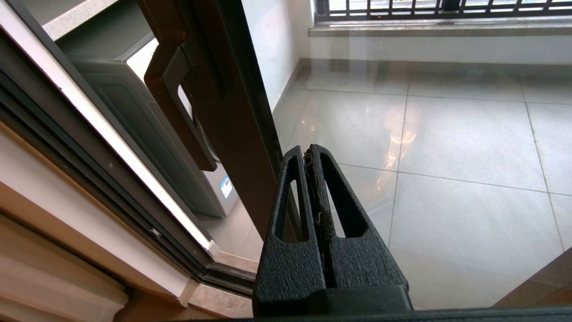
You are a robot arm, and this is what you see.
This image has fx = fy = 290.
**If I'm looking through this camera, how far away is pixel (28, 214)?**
Approx. 73.2cm.

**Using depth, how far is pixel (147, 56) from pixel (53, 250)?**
Approx. 71.1cm.

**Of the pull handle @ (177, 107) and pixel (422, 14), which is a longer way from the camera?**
Pixel (422, 14).

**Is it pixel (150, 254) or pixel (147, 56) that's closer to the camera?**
Pixel (147, 56).

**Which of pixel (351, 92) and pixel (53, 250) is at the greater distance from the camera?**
Pixel (351, 92).

